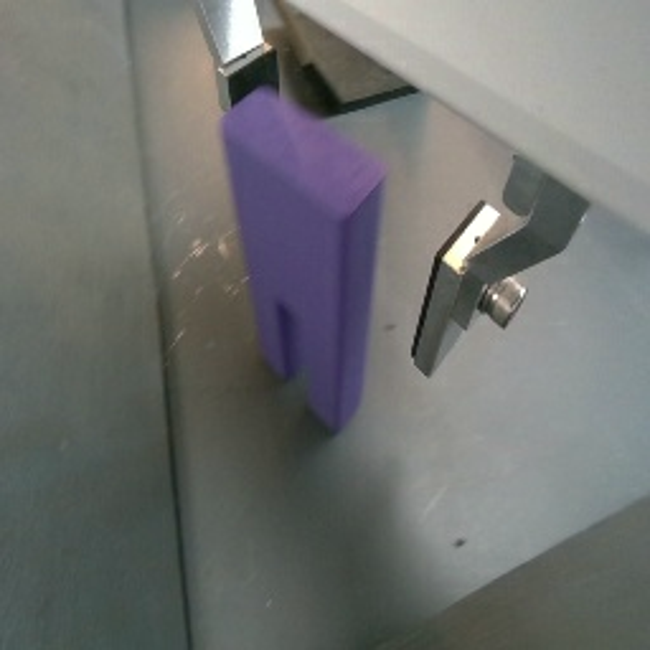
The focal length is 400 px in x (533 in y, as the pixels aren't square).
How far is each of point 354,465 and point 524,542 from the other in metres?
0.07

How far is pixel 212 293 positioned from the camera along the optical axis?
22.3 cm

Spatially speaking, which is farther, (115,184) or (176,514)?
(115,184)

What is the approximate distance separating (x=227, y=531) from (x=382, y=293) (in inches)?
4.77

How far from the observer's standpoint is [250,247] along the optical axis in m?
0.15

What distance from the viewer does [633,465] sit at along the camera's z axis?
0.17m

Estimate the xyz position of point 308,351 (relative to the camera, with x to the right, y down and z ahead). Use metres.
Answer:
(-0.004, 0.008, 0.158)

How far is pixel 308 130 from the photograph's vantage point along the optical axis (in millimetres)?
119

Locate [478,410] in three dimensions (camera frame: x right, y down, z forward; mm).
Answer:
(77, 30, 188)

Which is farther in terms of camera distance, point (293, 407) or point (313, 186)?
point (293, 407)

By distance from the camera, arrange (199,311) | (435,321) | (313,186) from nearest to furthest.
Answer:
(313,186), (435,321), (199,311)

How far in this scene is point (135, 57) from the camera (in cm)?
34.7

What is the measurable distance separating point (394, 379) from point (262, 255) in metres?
0.09

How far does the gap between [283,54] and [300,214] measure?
10.76 inches

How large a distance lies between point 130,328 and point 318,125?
121 millimetres

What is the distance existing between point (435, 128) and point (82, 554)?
0.927ft

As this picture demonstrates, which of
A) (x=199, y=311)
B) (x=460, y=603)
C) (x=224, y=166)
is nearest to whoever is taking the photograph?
(x=460, y=603)

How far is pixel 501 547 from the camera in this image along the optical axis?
160mm

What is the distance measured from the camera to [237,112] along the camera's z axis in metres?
0.12

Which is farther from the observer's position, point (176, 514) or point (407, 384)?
point (407, 384)

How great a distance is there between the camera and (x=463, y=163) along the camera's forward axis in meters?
0.27

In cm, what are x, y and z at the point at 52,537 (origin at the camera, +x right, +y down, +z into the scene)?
(-8.4, 5.1, 12.5)

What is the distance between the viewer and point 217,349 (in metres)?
0.21
